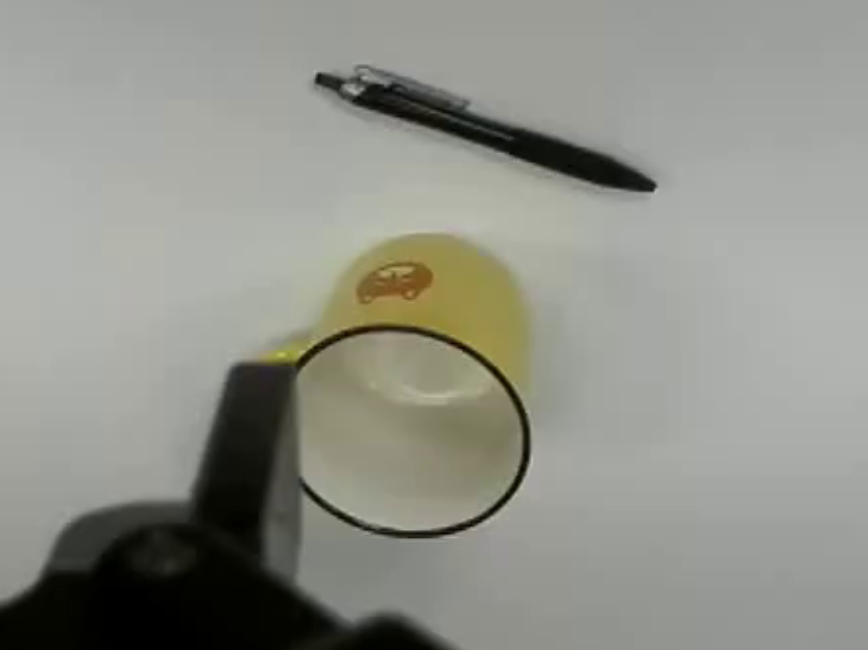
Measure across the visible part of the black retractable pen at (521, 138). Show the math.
Real size ≈ 13.6 cm
Edges: (324, 73), (653, 182)
Size in the image = √((653 - 324)² + (182 - 73)²) = 347 px
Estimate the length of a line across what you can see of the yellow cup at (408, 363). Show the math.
Real size ≈ 11.9 cm
Edges: (388, 242), (438, 535)
Size in the image = √((438 - 388)² + (535 - 242)²) = 297 px
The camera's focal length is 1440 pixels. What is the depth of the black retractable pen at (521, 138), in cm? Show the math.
Distance from the camera = focal length · real size / size in the image = 1440 · 13.6 / 347 = 56.4 cm
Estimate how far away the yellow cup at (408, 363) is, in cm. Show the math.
Distance from the camera = focal length · real size / size in the image = 1440 · 11.9 / 297 = 57.7 cm
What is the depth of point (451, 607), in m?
0.688
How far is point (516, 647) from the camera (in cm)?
69.4
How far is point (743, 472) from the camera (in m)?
0.629
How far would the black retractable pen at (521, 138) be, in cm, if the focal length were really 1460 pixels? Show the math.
Distance from the camera = focal length · real size / size in the image = 1460 · 13.6 / 347 = 57.2 cm
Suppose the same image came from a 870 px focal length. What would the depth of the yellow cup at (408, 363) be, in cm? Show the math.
Distance from the camera = focal length · real size / size in the image = 870 · 11.9 / 297 = 34.9 cm
